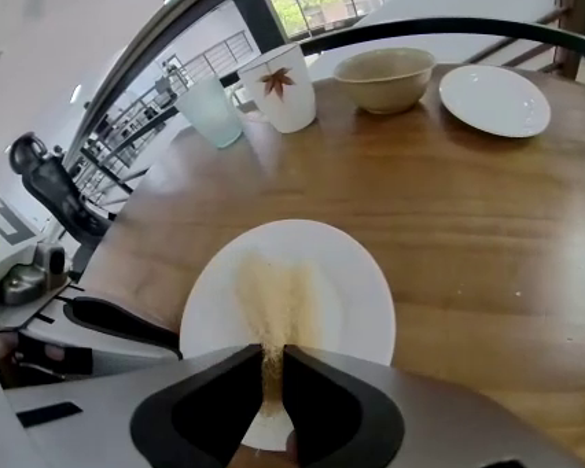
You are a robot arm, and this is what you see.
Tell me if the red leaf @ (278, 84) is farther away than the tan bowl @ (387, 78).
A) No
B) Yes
B

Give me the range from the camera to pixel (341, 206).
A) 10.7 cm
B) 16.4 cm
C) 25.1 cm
B

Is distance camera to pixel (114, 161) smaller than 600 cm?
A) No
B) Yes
B

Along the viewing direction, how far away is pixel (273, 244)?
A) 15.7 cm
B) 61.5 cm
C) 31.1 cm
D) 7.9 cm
A

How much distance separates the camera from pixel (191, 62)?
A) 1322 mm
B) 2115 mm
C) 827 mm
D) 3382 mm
D

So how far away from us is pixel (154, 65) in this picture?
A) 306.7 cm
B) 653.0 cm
A

